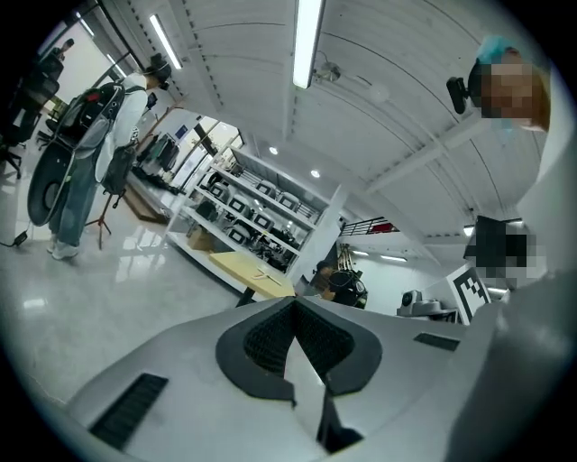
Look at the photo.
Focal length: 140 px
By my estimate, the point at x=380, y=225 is 5.04 m from the camera.
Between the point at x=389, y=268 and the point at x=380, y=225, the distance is 1.77 m.
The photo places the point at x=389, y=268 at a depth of 4.46 m.
